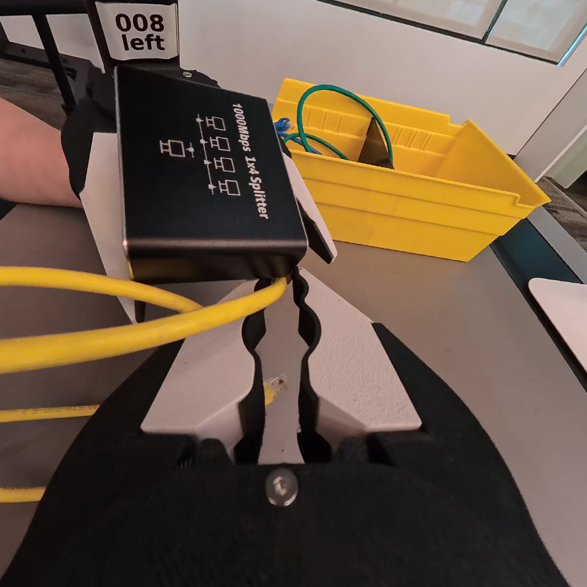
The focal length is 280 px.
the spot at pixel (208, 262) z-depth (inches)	3.9
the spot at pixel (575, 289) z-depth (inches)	14.7
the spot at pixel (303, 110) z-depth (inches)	15.7
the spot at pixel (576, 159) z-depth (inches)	104.8
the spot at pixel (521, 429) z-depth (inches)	9.4
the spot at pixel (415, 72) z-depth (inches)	92.9
